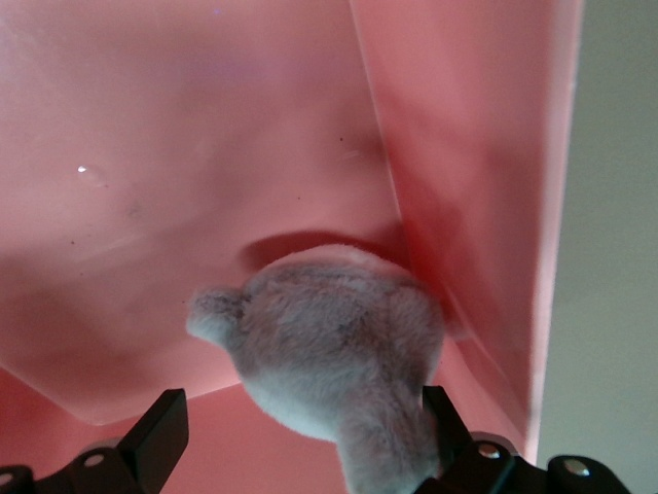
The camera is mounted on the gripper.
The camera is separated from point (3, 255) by 6.5in.
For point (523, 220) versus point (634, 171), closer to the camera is point (523, 220).
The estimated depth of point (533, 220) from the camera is 2.8in.
